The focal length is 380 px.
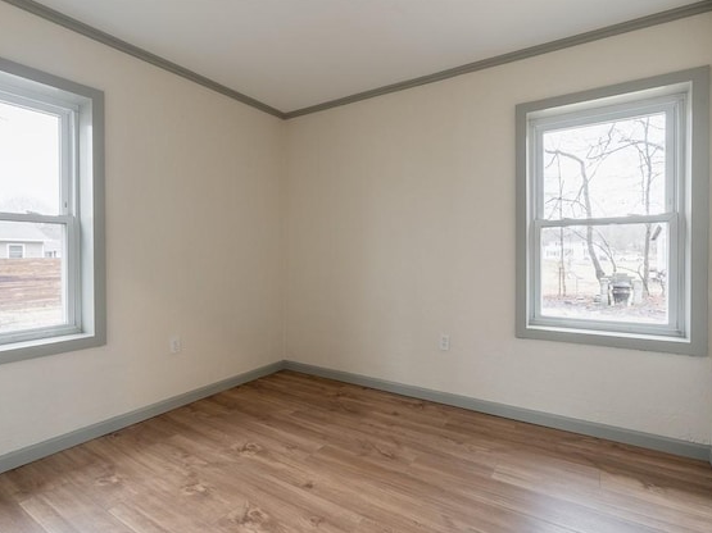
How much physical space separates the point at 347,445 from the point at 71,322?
1994 mm

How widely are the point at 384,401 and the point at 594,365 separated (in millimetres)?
1527

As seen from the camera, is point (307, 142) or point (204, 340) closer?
point (204, 340)

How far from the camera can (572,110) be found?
273 centimetres

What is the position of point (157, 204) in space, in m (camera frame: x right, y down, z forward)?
(-1.50, -0.47, 2.80)

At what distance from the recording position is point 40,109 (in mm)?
2319

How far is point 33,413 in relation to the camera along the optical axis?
2.16 meters

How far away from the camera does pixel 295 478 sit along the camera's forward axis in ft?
6.72

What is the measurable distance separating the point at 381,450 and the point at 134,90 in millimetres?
2972

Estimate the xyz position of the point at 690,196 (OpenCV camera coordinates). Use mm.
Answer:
(1961, -410, 2326)

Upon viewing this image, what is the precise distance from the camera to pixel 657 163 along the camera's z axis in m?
2.54

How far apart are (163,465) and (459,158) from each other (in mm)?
2897

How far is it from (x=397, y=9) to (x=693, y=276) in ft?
7.73

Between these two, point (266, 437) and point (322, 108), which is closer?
point (266, 437)

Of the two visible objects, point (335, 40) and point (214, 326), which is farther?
point (214, 326)

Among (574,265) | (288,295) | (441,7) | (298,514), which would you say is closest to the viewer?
(298,514)

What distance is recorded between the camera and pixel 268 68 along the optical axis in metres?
2.97

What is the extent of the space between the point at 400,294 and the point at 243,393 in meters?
1.63

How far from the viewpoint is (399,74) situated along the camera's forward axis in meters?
3.09

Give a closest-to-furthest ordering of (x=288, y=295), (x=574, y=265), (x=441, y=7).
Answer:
1. (x=441, y=7)
2. (x=574, y=265)
3. (x=288, y=295)

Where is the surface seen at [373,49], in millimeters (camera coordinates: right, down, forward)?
(122, -1541, 2704)

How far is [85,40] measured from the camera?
2370 millimetres

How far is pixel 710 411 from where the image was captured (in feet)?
7.61
